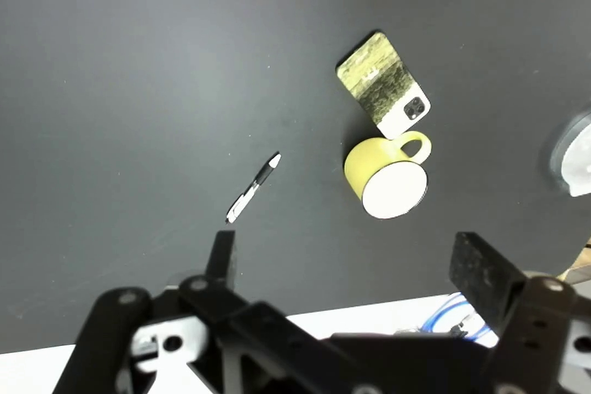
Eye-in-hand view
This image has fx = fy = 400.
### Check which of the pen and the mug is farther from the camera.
the pen

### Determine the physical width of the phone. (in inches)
2.9 inches

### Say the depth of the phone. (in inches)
20.9 inches

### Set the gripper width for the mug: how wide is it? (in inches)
4.0 inches

